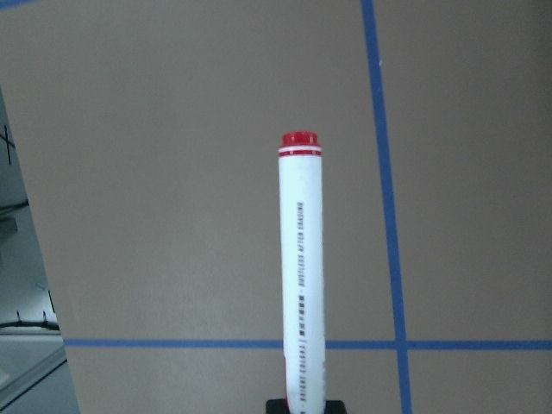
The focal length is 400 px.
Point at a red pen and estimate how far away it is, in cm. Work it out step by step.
Position in the image: (302, 260)
Edges: (281, 273), (323, 272)
Size in pixels = √((323 - 281)² + (273 - 272)²) = 42 px
True size ≈ 1.3 cm
Distance from the camera = focal length × true size / size in pixels = 400 × 1.3 / 42 = 12.4 cm
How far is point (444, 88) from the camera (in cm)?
34.2
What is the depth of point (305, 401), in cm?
12.5
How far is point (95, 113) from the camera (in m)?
0.420
